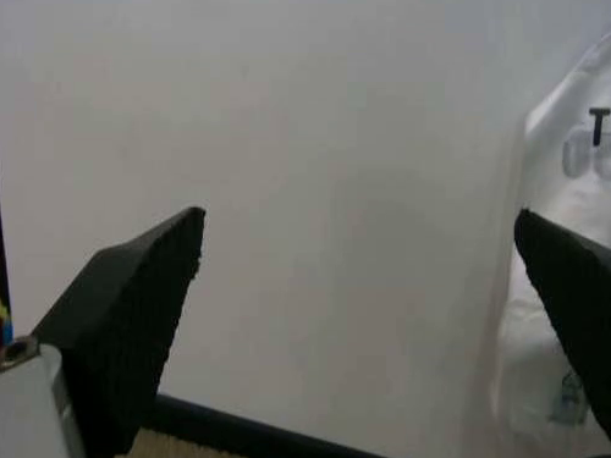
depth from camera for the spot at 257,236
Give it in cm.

48.6 centimetres

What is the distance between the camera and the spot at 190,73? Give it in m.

0.464 metres

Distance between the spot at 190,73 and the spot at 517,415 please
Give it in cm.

46.3 centimetres

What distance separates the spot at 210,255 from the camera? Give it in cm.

50.4 centimetres

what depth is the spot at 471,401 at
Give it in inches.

18.7 inches

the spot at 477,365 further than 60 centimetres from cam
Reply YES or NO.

NO

